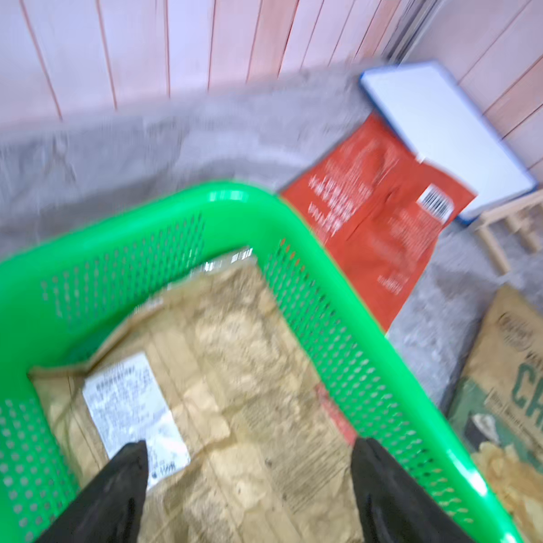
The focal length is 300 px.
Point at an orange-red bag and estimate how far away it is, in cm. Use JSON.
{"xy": [376, 202], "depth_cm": 41.0}
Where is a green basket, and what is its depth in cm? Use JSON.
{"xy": [41, 308], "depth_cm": 21.2}
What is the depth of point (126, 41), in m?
0.343
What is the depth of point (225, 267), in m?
0.278
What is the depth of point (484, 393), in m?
0.338
